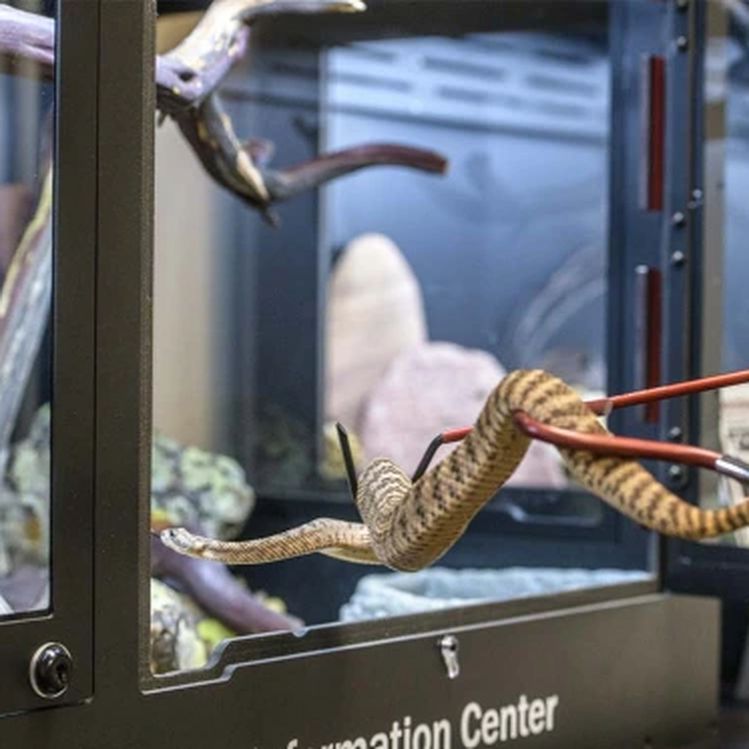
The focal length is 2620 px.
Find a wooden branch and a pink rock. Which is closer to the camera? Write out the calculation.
Wooden branch: pixel (3, 382), depth ≈ 199.7 cm
Pink rock: pixel (440, 408), depth ≈ 265.2 cm
Comparison: 199.7 < 265.2
Closer: wooden branch
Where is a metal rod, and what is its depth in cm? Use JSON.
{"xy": [731, 378], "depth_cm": 170.1}
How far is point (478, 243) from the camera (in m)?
2.754
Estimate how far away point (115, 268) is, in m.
1.865
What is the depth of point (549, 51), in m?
2.578
